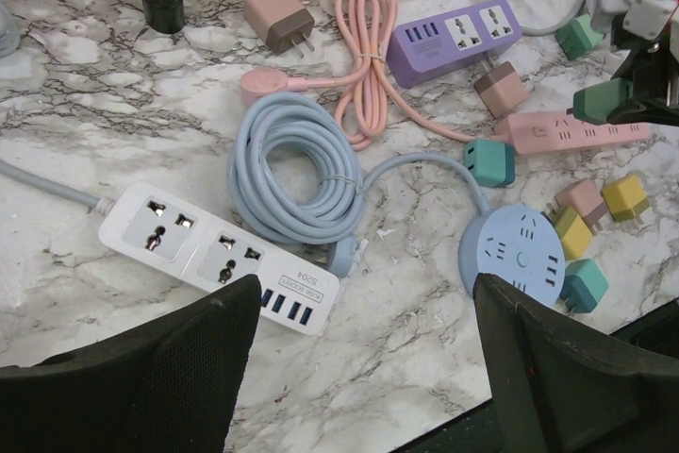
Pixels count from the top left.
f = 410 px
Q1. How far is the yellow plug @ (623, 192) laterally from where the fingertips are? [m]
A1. 0.285 right

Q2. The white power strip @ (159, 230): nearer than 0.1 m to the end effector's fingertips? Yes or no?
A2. No.

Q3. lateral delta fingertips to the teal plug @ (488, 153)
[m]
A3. 0.107 right

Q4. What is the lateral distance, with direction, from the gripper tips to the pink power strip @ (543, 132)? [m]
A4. 0.174 right

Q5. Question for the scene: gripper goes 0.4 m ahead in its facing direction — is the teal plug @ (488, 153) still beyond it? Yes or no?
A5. No.

